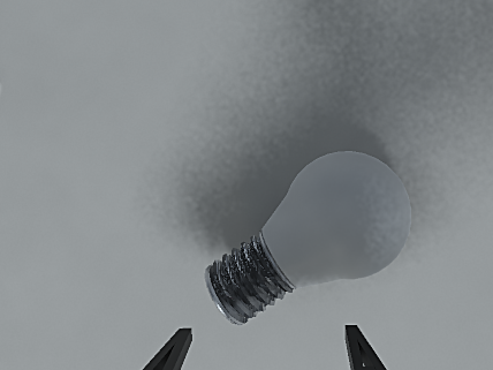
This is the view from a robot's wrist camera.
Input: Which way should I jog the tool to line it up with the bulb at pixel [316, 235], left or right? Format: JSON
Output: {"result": "right"}
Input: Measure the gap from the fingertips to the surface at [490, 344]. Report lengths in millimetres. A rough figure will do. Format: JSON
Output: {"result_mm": 94}
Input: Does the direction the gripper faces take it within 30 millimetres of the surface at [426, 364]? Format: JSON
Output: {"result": false}
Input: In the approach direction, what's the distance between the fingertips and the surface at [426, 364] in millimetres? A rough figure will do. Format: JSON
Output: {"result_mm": 25}
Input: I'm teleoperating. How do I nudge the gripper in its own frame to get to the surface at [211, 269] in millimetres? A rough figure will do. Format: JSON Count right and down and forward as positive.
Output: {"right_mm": -22, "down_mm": -13, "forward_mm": 21}
